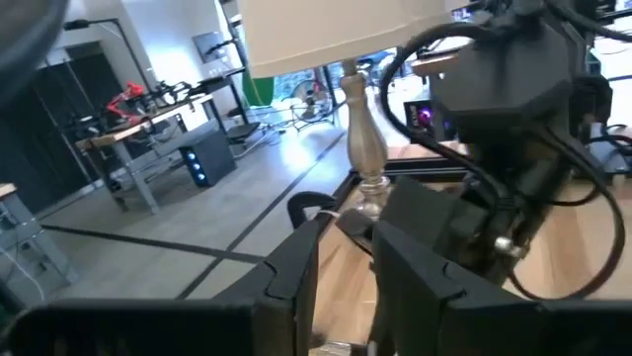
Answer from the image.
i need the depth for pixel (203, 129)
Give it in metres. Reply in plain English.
The distance from the camera to pixel (203, 129) is 3.67m.
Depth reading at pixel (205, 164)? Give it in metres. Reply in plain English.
The depth of pixel (205, 164) is 3.42m.
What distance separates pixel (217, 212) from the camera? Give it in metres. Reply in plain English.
Pixel (217, 212) lies at roughly 2.84m from the camera.
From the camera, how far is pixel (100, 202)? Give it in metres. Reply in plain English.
From the lens, pixel (100, 202) is about 4.10m away.
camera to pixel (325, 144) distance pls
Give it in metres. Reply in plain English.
From where the picture was taken, pixel (325, 144) is about 3.65m away.
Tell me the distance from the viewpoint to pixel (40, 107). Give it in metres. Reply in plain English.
By my estimate, pixel (40, 107) is 3.86m from the camera.
